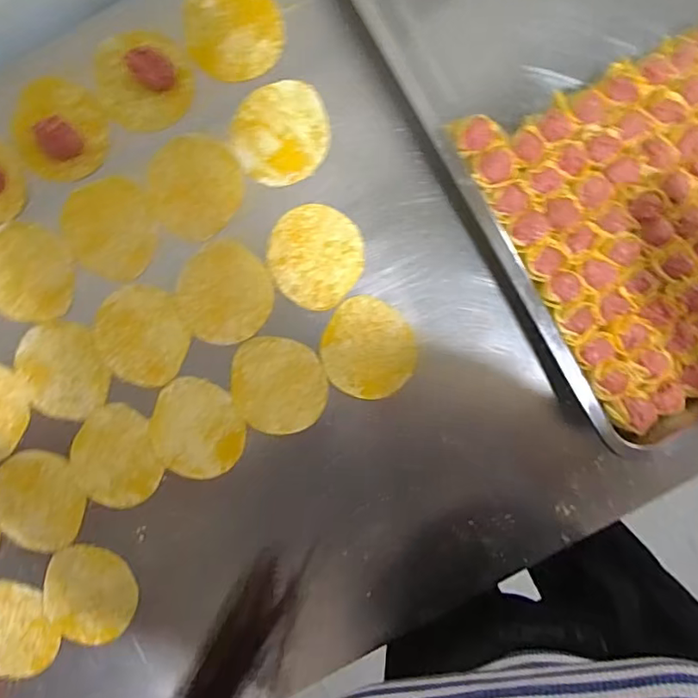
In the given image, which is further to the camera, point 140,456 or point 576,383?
point 140,456

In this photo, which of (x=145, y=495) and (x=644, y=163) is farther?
(x=145, y=495)

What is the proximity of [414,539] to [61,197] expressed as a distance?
43.2 cm

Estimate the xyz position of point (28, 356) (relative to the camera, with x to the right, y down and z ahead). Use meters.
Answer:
(-0.284, 0.006, 0.479)

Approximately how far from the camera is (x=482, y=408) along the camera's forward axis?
49.6 cm

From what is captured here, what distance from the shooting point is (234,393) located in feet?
1.578

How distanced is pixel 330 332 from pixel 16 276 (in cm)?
27.7

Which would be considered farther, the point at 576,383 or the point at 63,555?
the point at 63,555

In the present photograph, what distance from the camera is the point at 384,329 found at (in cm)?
47.8

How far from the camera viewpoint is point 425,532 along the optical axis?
0.504 meters

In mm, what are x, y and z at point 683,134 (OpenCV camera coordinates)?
(272, -174, 437)

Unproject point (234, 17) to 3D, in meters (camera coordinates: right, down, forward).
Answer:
(-0.097, -0.283, 0.448)

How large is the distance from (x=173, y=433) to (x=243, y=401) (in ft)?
0.228

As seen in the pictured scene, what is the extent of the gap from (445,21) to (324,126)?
1.524 feet

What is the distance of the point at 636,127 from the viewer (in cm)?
43.9

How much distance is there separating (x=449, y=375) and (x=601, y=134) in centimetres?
23.5

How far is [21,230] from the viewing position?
1.518 feet

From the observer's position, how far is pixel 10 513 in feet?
1.611

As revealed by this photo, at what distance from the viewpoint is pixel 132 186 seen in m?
0.464

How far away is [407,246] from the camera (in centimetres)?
47.6

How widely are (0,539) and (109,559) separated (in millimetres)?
101
